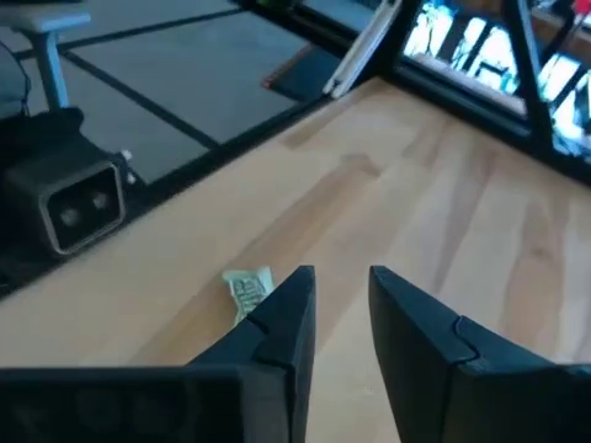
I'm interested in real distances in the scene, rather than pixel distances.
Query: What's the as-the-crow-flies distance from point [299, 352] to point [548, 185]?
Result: 474 mm
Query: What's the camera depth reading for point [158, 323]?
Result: 215 mm
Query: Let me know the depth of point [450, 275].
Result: 295 mm
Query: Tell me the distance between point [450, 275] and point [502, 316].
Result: 46 mm
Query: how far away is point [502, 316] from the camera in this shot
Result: 277 mm
